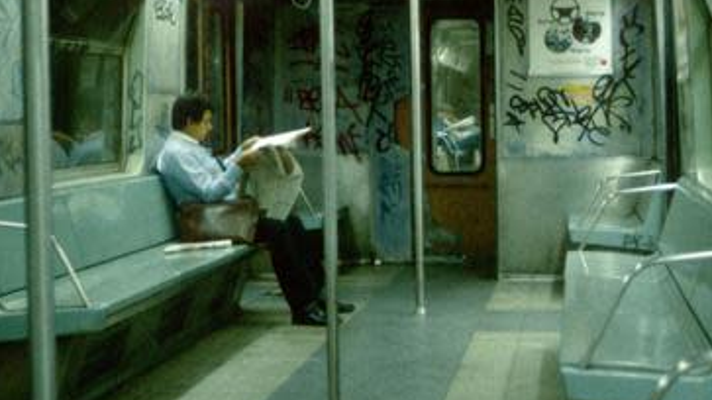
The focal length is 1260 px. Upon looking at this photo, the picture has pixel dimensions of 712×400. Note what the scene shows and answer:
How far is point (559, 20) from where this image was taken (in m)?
9.86

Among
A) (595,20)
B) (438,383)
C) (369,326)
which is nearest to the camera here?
(438,383)

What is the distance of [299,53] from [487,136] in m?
1.84

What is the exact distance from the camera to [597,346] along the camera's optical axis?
427 centimetres

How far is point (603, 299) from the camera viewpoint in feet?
18.6

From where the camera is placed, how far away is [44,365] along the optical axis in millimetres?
2422

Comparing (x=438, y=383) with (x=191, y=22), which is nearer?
(x=438, y=383)

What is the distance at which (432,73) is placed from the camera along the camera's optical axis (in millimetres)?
11206

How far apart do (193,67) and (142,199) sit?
1.95 meters

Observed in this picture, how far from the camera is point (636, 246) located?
7975mm

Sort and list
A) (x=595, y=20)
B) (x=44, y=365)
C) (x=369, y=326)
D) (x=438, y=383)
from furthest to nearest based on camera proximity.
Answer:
(x=595, y=20), (x=369, y=326), (x=438, y=383), (x=44, y=365)

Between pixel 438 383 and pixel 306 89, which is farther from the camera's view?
pixel 306 89

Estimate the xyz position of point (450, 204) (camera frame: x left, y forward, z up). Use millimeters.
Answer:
(-835, 11181, -44)

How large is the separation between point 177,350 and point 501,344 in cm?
189

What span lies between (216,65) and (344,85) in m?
1.60

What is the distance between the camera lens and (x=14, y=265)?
6.04 meters

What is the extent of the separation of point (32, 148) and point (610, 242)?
615cm

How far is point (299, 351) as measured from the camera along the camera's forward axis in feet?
24.2

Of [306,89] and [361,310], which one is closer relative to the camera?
[361,310]

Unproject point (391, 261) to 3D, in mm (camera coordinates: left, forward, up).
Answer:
(-315, 11236, -549)

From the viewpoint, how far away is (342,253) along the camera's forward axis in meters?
11.2

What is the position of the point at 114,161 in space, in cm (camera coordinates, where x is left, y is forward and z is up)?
(149, 793, 24)

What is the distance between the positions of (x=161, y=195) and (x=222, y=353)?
1.26 m
